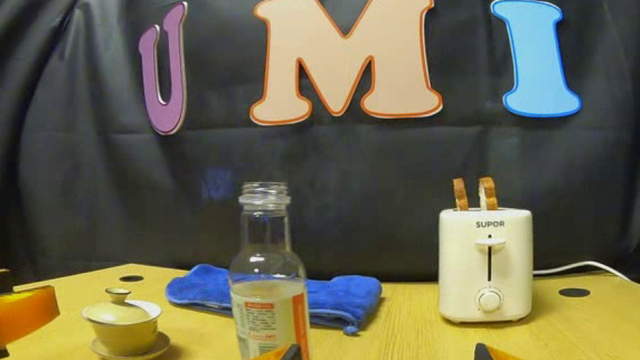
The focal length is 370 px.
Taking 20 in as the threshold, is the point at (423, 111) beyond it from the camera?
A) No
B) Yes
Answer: B
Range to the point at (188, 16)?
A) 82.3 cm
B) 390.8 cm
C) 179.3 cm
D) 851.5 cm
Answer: A
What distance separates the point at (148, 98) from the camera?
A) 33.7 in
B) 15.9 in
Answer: A
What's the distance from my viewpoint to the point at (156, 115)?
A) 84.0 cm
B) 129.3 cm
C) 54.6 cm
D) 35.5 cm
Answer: A
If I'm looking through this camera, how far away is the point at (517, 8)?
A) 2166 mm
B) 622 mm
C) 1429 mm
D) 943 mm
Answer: B
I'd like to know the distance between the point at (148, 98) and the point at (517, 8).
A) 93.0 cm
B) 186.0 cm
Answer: A
